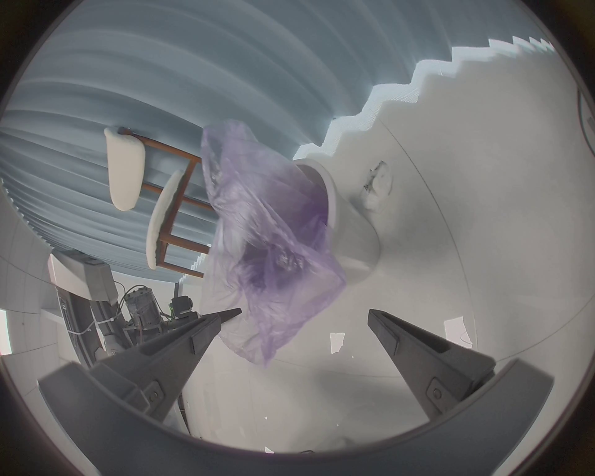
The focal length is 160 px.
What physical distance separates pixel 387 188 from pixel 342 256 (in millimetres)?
227

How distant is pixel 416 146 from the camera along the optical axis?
306mm

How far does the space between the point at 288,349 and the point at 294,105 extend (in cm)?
76.9

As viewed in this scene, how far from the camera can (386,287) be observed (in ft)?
1.022

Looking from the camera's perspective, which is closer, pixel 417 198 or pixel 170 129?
pixel 417 198

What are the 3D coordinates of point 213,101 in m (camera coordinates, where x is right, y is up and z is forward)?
(-0.279, 0.455, 0.390)

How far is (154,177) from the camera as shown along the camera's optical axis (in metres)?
0.598

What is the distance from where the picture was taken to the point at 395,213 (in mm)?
334

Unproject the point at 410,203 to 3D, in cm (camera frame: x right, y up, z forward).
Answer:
(25.8, 8.0, 31.3)

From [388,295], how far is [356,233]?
177mm

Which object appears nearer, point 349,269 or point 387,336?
point 387,336

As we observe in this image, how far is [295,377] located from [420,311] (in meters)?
0.409

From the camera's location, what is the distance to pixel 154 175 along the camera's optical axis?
1.947 ft

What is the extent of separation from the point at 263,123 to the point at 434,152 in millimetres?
562

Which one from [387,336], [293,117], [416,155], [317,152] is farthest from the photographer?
[317,152]

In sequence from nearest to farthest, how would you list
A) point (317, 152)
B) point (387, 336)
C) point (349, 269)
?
point (387, 336) < point (349, 269) < point (317, 152)

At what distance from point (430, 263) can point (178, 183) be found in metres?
0.735

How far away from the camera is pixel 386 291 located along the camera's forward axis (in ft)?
1.008

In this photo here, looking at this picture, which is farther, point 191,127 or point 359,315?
point 191,127

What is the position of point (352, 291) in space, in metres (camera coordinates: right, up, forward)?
(0.134, -0.128, 0.366)

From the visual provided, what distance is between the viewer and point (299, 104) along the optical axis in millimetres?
410

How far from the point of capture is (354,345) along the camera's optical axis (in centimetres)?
31.6

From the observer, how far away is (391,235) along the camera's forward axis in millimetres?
332
